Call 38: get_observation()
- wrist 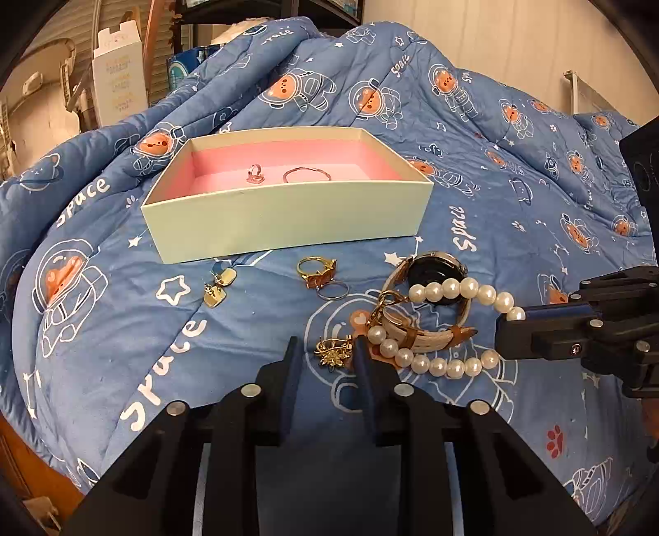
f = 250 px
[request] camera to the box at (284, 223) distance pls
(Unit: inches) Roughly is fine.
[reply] About 6 inches.
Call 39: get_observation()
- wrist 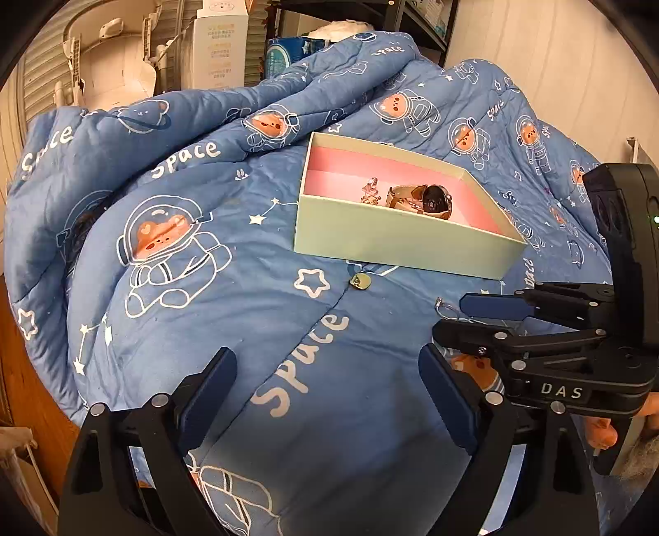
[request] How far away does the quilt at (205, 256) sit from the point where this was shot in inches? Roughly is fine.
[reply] 6 inches, roughly.
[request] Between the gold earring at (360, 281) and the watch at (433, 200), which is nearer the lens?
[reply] The gold earring is nearer the lens.
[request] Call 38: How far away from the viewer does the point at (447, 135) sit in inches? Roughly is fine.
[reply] 15 inches from the camera.
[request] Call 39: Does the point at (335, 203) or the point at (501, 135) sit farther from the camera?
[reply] It would be the point at (501, 135).
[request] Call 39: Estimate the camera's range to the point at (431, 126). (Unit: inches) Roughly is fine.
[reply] 13 inches from the camera.
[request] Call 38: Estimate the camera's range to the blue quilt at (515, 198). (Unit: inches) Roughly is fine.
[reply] The depth is 11 inches.
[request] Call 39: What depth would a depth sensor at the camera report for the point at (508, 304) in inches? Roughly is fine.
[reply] 5 inches, roughly.
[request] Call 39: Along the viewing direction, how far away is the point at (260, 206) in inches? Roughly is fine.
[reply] Close to 8 inches.
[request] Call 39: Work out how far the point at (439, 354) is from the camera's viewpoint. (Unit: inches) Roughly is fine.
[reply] I'd estimate 4 inches.
